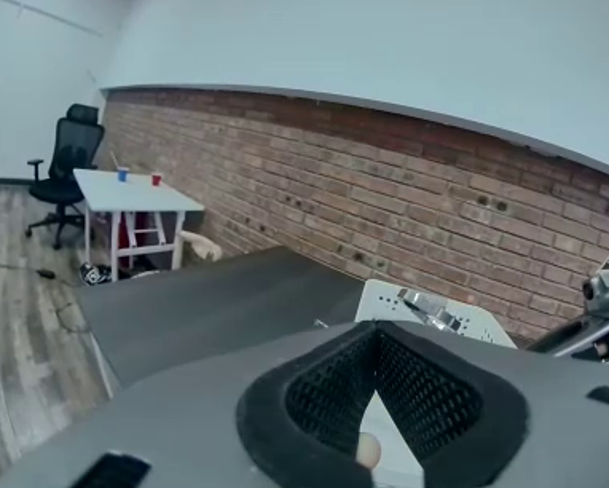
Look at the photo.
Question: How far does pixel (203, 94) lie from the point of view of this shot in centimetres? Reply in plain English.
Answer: I'd estimate 142.0 centimeters.

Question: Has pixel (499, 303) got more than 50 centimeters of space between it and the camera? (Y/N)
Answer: Y

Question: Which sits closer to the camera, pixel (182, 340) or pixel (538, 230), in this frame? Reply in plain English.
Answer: That's pixel (182, 340).

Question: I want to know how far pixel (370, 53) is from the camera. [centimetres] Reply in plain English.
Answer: Somewhere near 68.3 centimeters.

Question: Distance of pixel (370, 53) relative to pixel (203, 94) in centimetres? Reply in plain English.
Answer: 120.4 centimeters or so.

